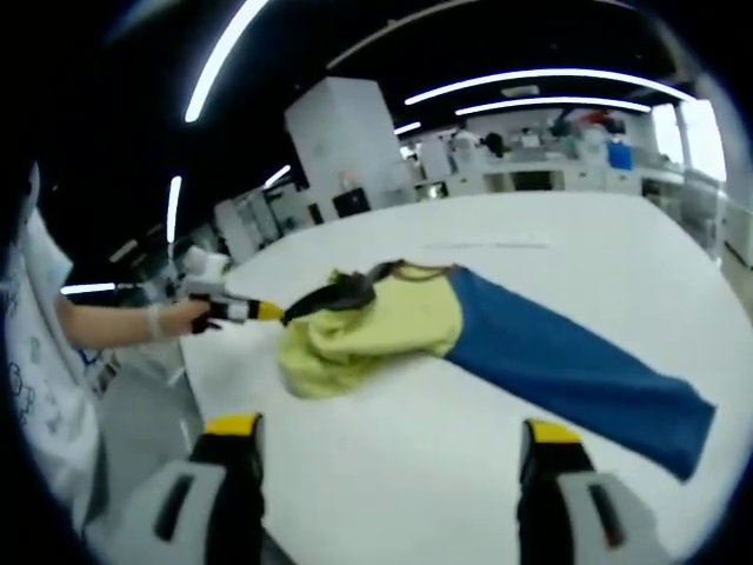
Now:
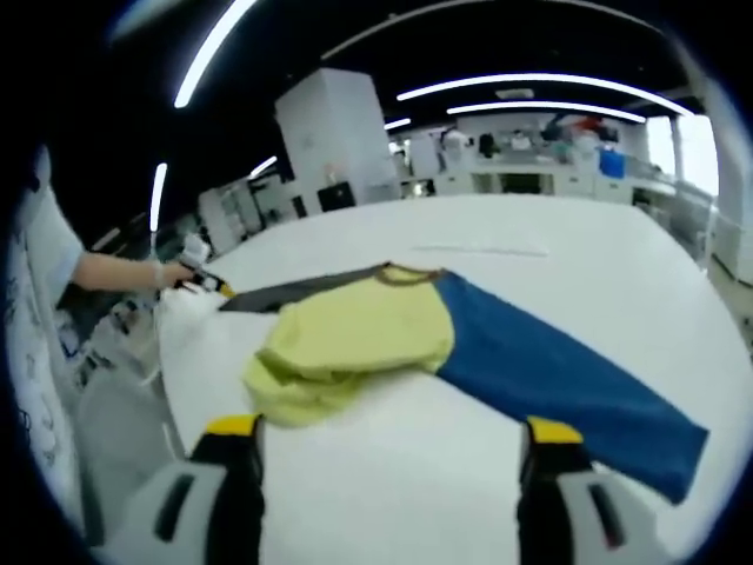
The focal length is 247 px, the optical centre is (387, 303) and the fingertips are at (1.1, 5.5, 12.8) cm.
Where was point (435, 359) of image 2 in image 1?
[444, 344]
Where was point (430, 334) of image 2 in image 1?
[440, 323]
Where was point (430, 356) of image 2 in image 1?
[439, 341]
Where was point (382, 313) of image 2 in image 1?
[398, 305]
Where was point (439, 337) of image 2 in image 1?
[448, 324]
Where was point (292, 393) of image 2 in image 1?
[313, 372]
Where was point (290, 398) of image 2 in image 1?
[310, 376]
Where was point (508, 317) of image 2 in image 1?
[513, 305]
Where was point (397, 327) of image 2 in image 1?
[410, 317]
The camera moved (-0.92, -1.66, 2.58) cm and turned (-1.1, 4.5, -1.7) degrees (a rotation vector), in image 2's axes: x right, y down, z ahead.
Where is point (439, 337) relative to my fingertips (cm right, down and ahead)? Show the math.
Match in image 1: (448, 324)
Lens distortion: small
Without the rotation = (448, 324) rotated by (1.1, -4.5, 1.7) degrees = (427, 320)
Disparity in y = 320 − 337 = -17 px
Pixels from centre = 320 − 303 = 17 px
Depth = (focal length × move down − pixels from centre × move ahead) / disparity = (247 × (-1.66) − 17 × 2.58) / (-17) = (-410.02 − 43.86) / (-17) = -453.88 / (-17) = 26.7 cm
Right of the camera = (x − centre x) × depth / focal length = (439 − 387) × 26.7 / 247 = 5.6 cm
Down from the camera = (y − centre y) × depth / focal length = (337 − 303) × 26.7 / 247 = 3.7 cm
From the fingertips = (right, down, depth) − fingertips = (5.6, 3.7, 26.7) − (1.1, 5.5, 12.8) = (4.5, -1.8, 13.9) cm
Would the fingertips close on that exact spot? no
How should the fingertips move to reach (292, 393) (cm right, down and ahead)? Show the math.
Match in image 1: (313, 372)
Lens distortion: too large to triangulate
Depth by eye ≈ 23.0 cm
Right of the camera ≈ -9.8 cm
Down from the camera ≈ 9.4 cm
From the fingertips = (right, down, depth) − fingertips = (-9.8, 9.4, 23.0) − (1.1, 5.5, 12.8) = (-10.9, 3.9, 10.2) cm
Would the fingertips close on that exact spot? no
